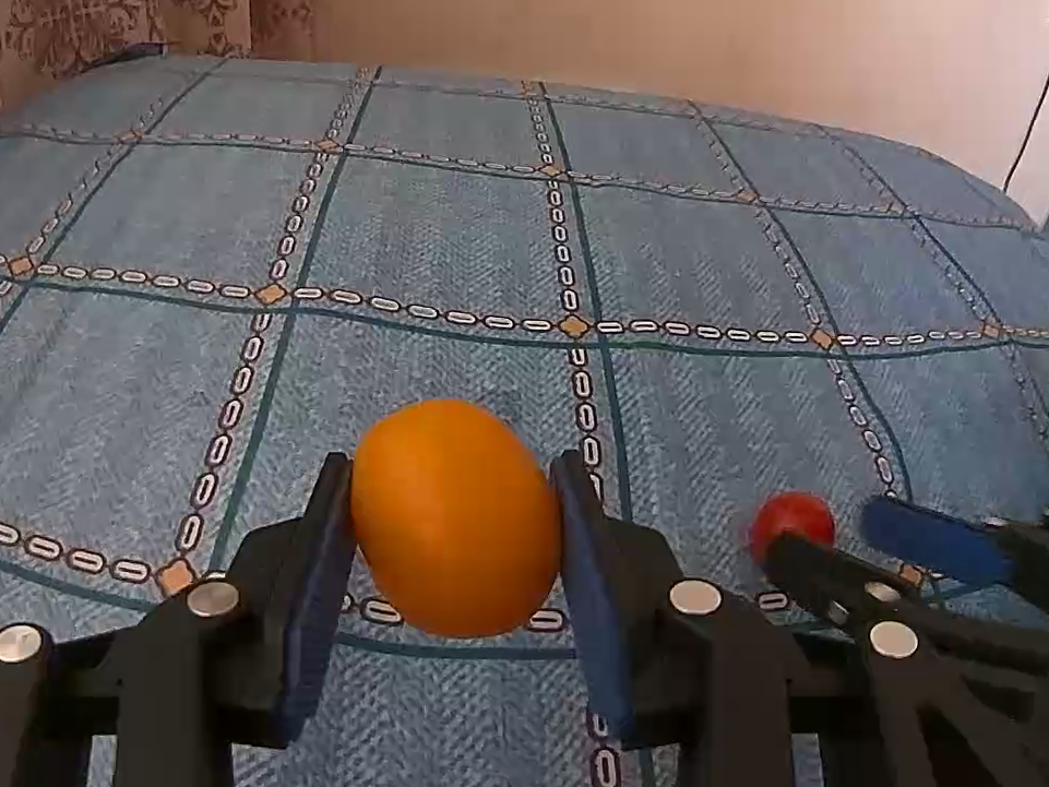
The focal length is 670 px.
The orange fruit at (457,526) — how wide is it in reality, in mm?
33 mm.
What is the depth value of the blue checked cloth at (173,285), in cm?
27.0 cm.
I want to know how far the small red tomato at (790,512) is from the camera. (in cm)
19.0 cm.
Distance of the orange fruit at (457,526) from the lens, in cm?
10.1 cm.
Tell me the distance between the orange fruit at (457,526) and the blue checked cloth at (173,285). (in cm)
21.2 cm.
